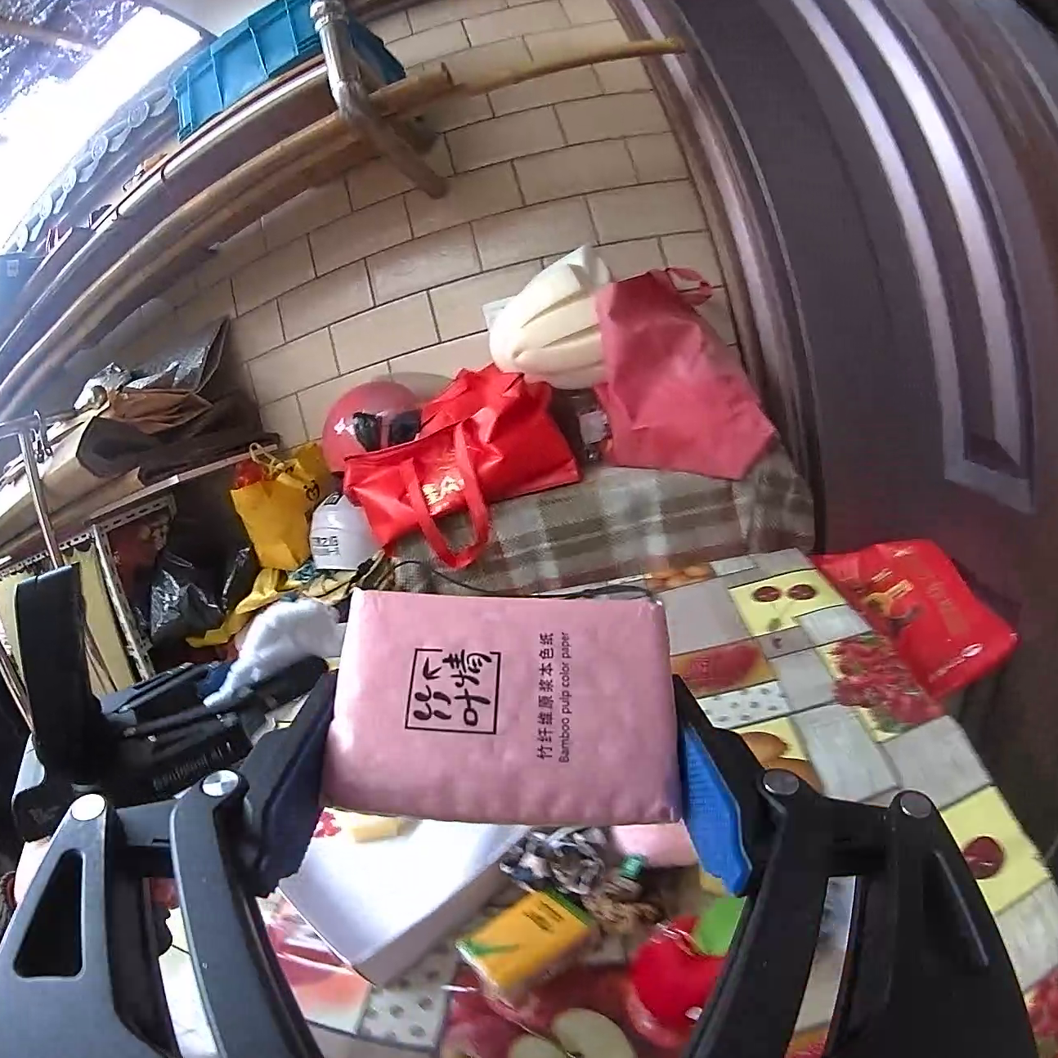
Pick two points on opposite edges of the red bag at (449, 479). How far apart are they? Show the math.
Real size ≈ 38.1 cm
Edges: (375, 536), (549, 403)
Size in pixels = √((549 − 375)² + (536 − 403)²) = 219 px
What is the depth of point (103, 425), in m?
0.722
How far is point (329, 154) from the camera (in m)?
0.648
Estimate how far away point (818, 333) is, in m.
0.602
